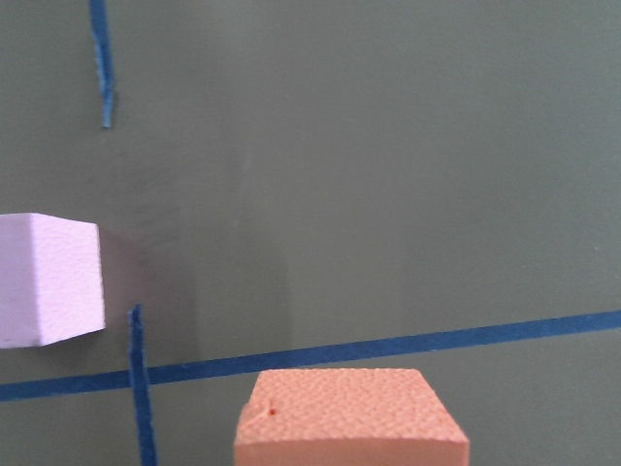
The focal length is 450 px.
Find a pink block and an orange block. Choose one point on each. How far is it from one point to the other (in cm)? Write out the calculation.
Pink block: pixel (49, 281), depth ≈ 20.8 cm
Orange block: pixel (348, 416), depth ≈ 11.5 cm
Difference across the image ≈ 13.3 cm
Depth difference = 20.8 - 11.5 = 9.3 cm
Total distance = sqrt(difference across the image^2 + depth difference^2) = sqrt(13.3^2 + 9.3^2) = 16.2 cm
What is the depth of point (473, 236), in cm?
25.9
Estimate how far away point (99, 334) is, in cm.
25.6
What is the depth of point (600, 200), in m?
0.260
